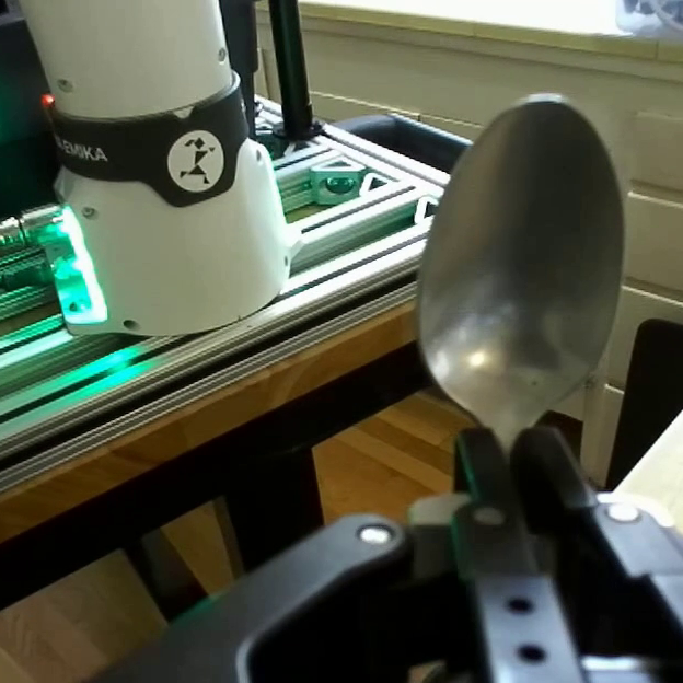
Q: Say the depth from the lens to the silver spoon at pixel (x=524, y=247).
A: 16.8 cm
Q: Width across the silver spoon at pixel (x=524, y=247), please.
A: 4.3 cm
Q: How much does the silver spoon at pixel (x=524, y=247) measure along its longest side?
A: 6.6 cm
